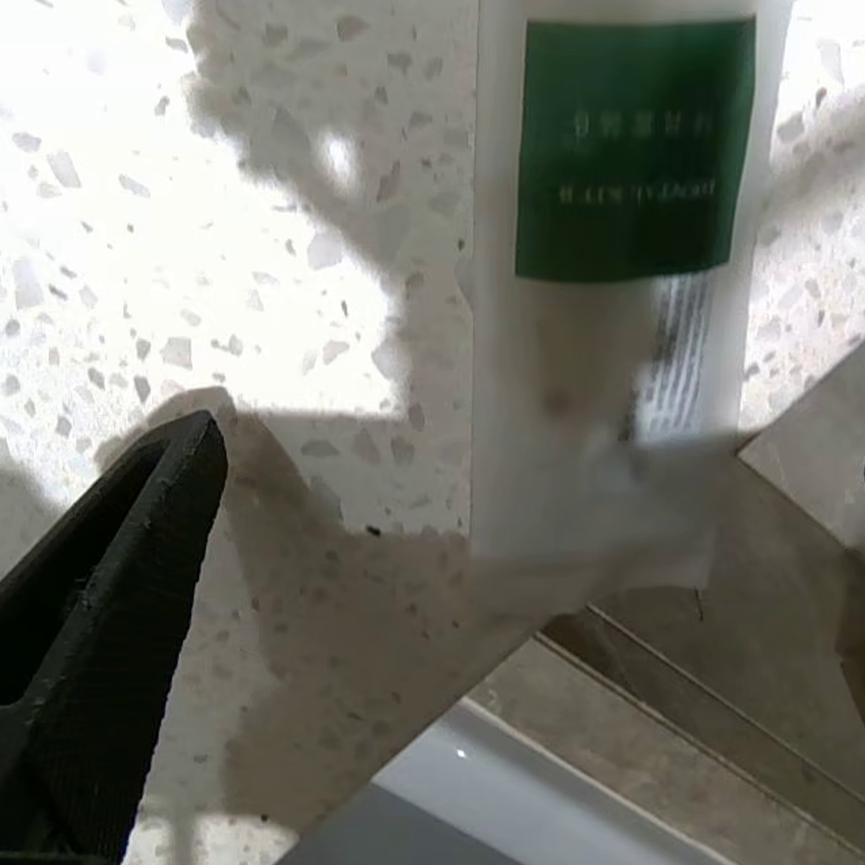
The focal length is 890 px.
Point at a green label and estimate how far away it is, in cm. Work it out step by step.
Position in the image: (618, 271)
Edge pixels: (521, 146), (745, 153)
Span in the image = sqrt((745 - 521)^2 + (153 - 146)^2) = 224 px
Physical span ≈ 2.6 cm
Distance from the camera = focal length * physical span / span in the image = 890 * 2.6 / 224 = 10.3 cm
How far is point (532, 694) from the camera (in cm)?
50.7
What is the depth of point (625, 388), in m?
0.118
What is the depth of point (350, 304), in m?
0.123
